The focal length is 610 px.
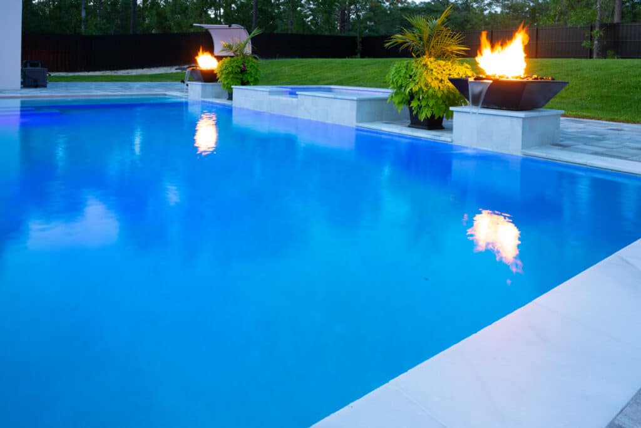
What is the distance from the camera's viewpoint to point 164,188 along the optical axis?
6.25 meters

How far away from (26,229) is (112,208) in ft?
2.71

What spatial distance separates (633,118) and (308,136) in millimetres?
6583

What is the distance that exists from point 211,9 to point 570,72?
31119 millimetres

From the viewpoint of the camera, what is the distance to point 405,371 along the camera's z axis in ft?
8.61

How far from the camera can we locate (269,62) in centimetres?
2783

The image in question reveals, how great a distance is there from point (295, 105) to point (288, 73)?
10831 millimetres

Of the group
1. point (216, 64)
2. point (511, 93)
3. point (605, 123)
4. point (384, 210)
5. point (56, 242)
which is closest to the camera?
point (56, 242)

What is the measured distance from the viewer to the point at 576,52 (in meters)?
24.7

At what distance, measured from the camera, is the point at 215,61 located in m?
18.6

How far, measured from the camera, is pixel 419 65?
1014 centimetres

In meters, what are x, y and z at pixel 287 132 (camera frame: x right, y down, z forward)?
(-0.59, -1.46, 11.00)

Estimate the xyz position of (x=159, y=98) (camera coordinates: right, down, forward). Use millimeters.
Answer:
(-5032, -3615, 19156)

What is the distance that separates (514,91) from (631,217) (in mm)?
3437

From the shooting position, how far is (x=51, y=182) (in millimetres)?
6473

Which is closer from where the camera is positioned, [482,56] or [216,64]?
[482,56]

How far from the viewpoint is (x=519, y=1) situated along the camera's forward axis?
43.7m

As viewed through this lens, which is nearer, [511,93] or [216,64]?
[511,93]

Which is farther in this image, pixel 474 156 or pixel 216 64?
pixel 216 64

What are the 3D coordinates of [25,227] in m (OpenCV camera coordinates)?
(-2.28, 0.10, 4.74)

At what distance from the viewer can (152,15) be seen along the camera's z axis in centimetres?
4119

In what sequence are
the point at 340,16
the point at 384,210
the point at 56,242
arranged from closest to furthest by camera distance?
the point at 56,242 → the point at 384,210 → the point at 340,16

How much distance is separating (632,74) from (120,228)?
14085mm
